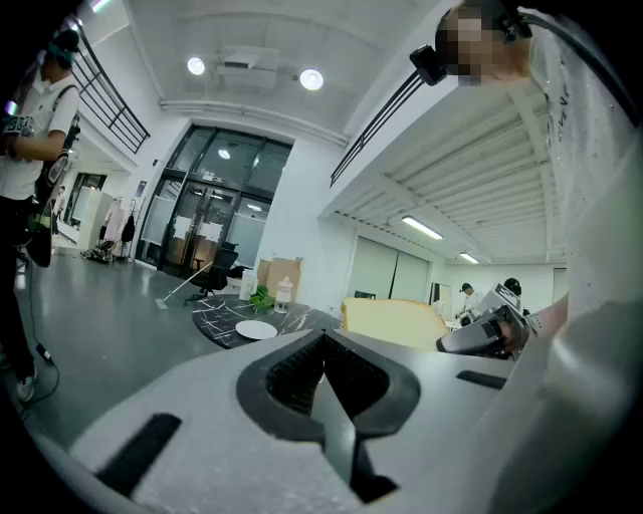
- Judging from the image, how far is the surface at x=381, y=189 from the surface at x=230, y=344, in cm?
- 250.1 cm
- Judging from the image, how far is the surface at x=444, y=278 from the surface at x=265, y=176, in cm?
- 729.3 cm
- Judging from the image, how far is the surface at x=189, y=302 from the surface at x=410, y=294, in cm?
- 608.4 cm
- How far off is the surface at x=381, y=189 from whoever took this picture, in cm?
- 215.2 cm
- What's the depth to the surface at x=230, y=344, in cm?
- 38.3 cm
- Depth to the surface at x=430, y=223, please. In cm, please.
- 298.5 cm
